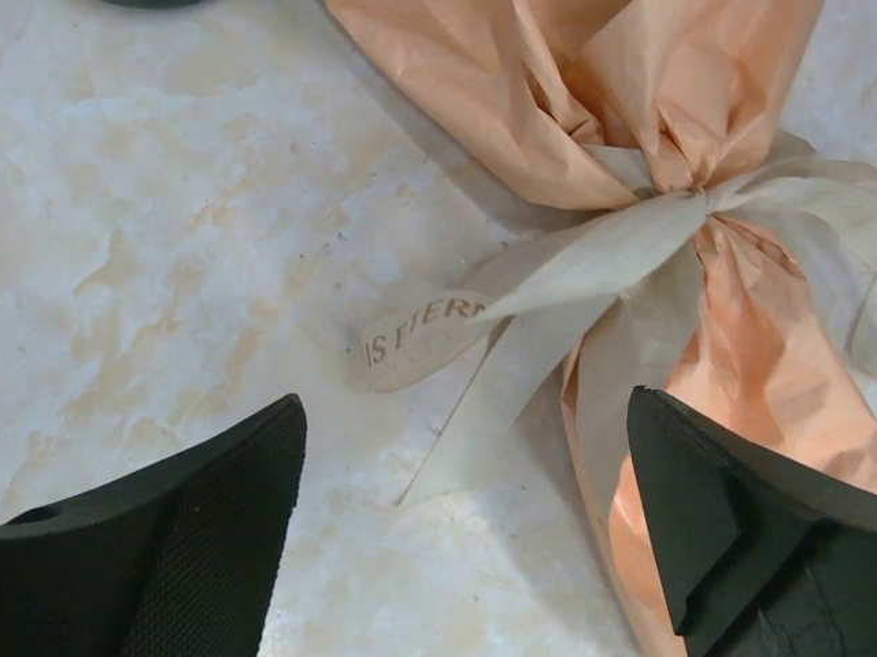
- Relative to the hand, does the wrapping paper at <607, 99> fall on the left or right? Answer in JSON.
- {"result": "right"}
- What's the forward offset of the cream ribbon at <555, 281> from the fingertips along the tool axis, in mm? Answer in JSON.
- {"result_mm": 53}
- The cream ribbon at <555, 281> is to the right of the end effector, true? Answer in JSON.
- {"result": true}
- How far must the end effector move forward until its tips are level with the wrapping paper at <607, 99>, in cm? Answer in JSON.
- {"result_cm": 11.7}
